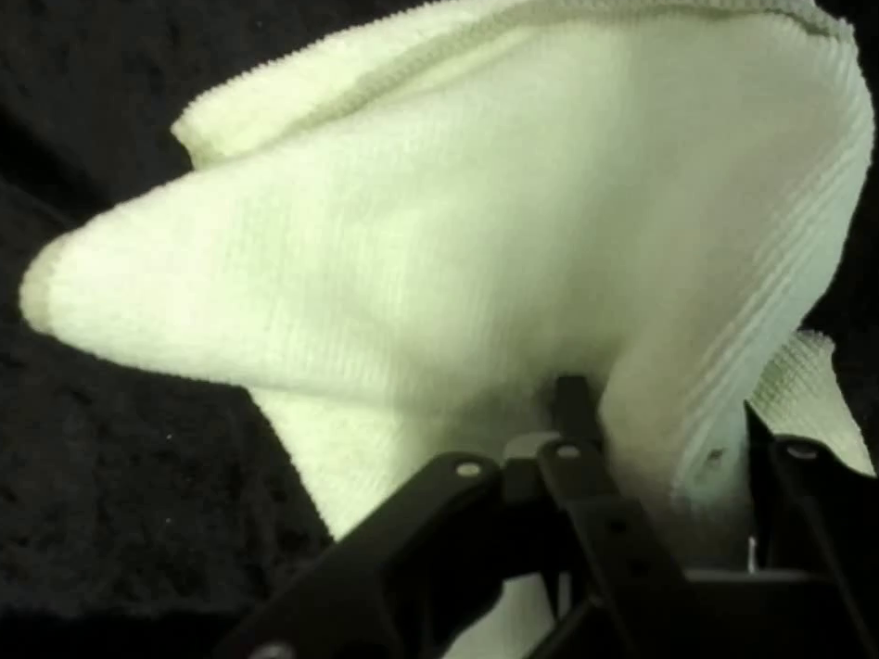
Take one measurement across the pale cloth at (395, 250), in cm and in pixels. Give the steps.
Physical size ≈ 14.9 cm
Edges: (84, 225), (828, 285)
Size in the image = √((828 - 84)² + (285 - 225)²) = 746 px
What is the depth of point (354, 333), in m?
0.15
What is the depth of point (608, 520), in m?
0.10
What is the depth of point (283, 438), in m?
0.16
